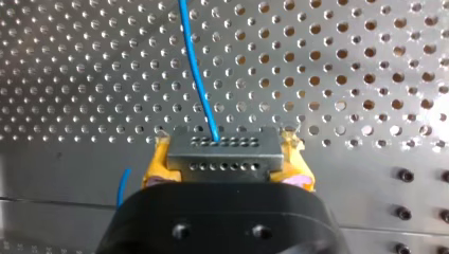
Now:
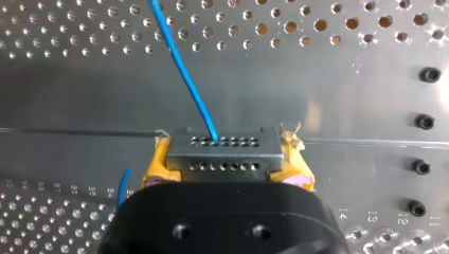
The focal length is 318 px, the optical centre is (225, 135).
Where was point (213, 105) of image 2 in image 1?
hidden
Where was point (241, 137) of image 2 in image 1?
on the gripper
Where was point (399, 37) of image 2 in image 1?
[380, 143]
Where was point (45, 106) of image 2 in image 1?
[71, 182]
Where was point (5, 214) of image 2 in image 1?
out of view
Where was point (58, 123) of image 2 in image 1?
[83, 198]
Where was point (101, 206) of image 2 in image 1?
out of view
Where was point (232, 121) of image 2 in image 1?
hidden
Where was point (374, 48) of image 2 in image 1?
[359, 150]
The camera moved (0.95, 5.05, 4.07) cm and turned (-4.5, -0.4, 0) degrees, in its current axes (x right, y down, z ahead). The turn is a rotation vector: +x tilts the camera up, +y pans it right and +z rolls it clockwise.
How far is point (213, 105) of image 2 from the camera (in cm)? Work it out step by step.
Same point in image 1: hidden, so can't triangulate
Depth by eye: about 25.2 cm
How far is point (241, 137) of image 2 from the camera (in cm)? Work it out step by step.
Same point in image 1: it moves with the camera, so can't triangulate
Depth by eye: about 12.9 cm
